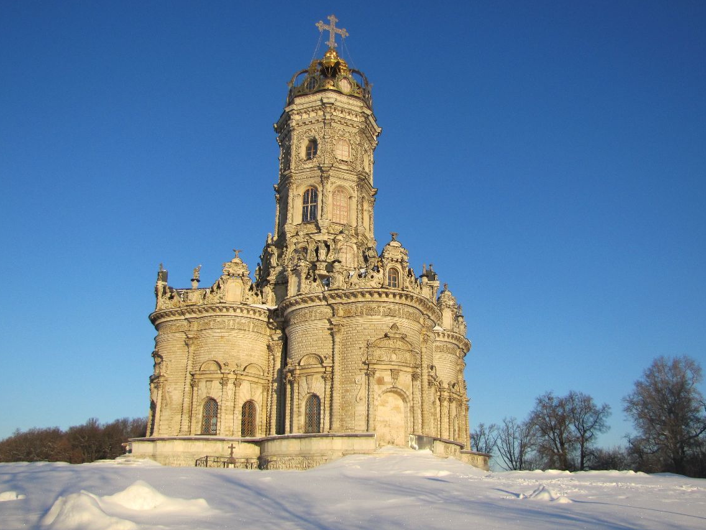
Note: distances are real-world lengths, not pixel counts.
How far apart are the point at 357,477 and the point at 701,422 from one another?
1197 inches

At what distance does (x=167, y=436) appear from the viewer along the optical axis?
33391 millimetres

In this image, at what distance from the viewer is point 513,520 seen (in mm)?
10849

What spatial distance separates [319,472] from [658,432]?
94.7 feet

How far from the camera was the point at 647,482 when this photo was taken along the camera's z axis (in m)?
19.4

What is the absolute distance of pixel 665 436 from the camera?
40.5m

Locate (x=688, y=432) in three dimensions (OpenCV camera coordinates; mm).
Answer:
(20910, 10409, 40333)

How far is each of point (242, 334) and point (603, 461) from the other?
33272 millimetres

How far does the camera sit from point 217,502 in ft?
42.3

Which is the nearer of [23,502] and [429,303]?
[23,502]

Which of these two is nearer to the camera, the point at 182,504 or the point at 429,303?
the point at 182,504

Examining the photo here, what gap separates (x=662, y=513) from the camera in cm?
1189

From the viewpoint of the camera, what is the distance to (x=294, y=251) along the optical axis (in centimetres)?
3845

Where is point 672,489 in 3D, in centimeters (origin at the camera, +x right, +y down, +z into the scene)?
(837, 588, 1694)

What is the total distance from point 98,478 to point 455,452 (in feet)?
74.6

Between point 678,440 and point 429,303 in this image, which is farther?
point 678,440

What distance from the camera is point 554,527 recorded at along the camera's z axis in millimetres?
10266

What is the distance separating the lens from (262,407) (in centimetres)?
3478

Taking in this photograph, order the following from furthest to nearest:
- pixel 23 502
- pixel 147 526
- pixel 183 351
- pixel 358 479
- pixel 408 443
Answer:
1. pixel 183 351
2. pixel 408 443
3. pixel 358 479
4. pixel 23 502
5. pixel 147 526

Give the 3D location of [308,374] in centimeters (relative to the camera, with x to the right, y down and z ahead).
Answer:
(-221, 543, 3268)

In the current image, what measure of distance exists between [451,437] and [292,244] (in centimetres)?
1507

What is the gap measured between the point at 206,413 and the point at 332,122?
19.1 meters

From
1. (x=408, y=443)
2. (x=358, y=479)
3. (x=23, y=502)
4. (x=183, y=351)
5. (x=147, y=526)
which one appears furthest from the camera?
(x=183, y=351)
